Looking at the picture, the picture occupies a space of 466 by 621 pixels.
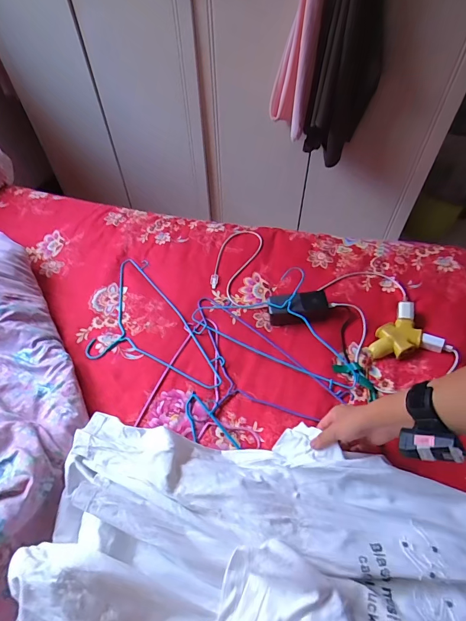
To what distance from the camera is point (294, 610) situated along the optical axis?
456 millimetres

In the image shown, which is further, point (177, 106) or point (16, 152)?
point (16, 152)

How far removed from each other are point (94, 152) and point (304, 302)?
46.59 inches

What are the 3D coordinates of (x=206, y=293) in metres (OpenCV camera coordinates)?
(-0.065, -0.042, 0.860)

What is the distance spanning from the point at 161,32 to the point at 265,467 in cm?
118.2

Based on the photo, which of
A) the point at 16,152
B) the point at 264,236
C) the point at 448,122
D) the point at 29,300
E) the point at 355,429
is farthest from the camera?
the point at 16,152

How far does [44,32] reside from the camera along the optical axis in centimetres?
113.3

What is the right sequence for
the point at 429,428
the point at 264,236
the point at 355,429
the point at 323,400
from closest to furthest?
1. the point at 429,428
2. the point at 355,429
3. the point at 323,400
4. the point at 264,236

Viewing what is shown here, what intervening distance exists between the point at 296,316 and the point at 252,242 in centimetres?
25.4

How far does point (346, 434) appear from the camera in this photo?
1.805ft

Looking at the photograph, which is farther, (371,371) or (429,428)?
(371,371)

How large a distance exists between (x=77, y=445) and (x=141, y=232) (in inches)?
22.50

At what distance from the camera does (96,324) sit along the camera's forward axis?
82.9 centimetres

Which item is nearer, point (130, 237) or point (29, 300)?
point (29, 300)

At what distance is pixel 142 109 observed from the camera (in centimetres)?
124.1

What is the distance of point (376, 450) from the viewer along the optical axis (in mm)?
589

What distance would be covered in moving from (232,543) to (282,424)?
0.719ft

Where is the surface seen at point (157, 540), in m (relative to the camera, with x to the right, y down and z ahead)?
(-0.104, 0.318, 0.496)

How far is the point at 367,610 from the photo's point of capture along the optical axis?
47.5 cm

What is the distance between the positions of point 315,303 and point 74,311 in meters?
0.555

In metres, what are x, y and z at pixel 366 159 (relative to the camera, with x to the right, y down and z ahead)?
(0.444, -0.500, 1.188)

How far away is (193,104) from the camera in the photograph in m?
1.184

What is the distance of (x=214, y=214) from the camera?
171.4 cm
